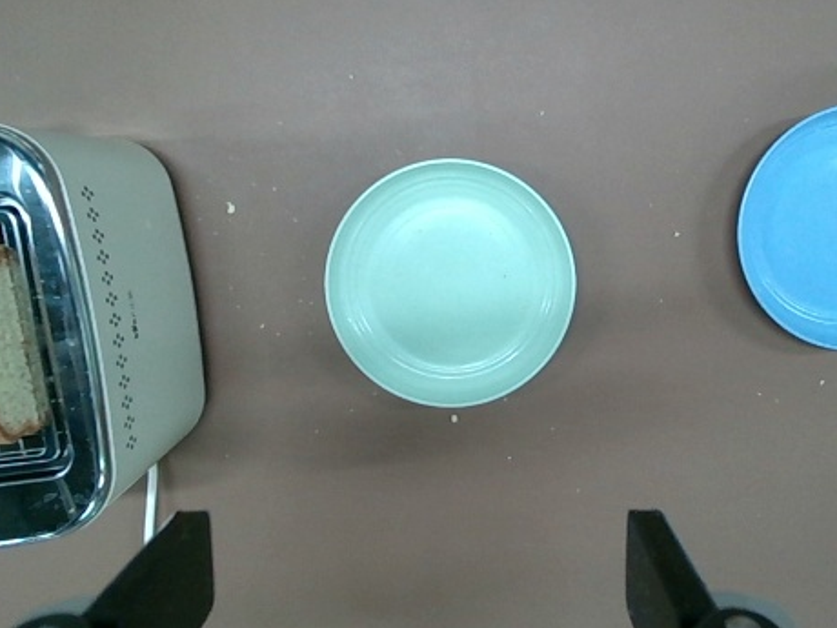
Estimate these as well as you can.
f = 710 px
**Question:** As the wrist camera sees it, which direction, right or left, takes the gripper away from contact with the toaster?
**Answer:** Right.

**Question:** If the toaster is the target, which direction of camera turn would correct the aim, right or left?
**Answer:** Left.

